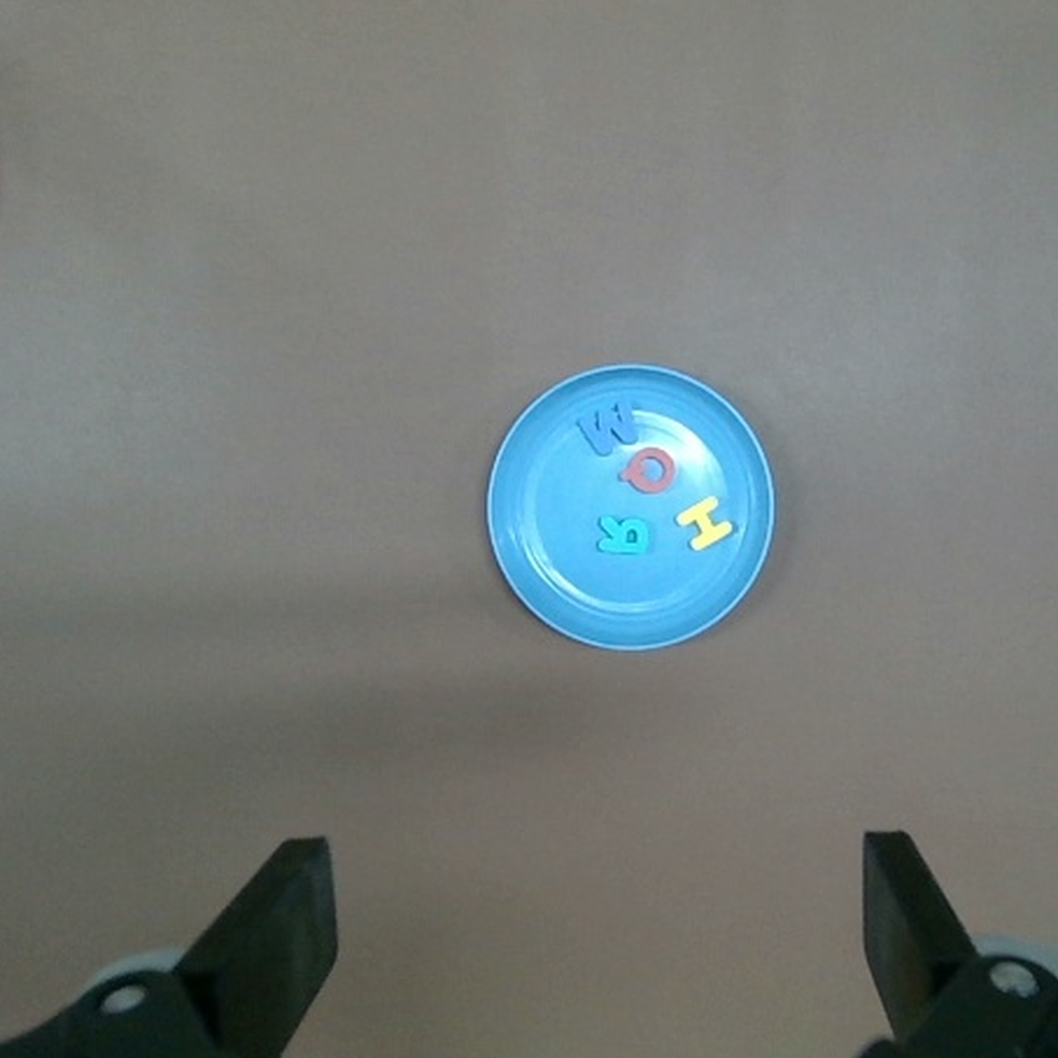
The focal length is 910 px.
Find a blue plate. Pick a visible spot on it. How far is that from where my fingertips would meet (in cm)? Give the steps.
Where the fingertips would meet: pixel (600, 847), depth ≈ 16.4 cm
Blue plate: pixel (544, 569), depth ≈ 64.1 cm
Ahead = object depth − fingertip depth = 64.1 − 16.4 = 47.7 cm
Right of the fingertips ≈ -7.1 cm
Down from the fingertips ≈ -2.3 cm
Straight-line distance = √(ahead² + right² + down²) = √(47.7² + (-7.1)² + (-2.3)²) = 48.3 cm
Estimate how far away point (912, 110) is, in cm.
62.7
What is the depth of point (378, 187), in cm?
62.9
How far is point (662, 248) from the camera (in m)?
0.633
